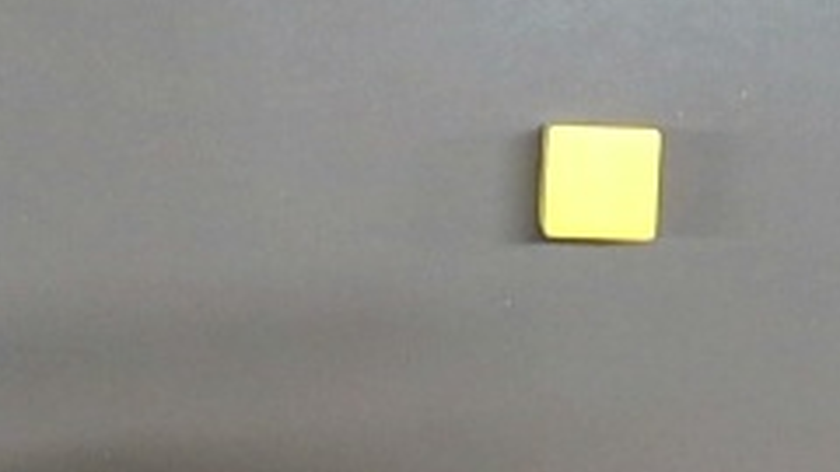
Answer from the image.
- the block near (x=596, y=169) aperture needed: 0.05m
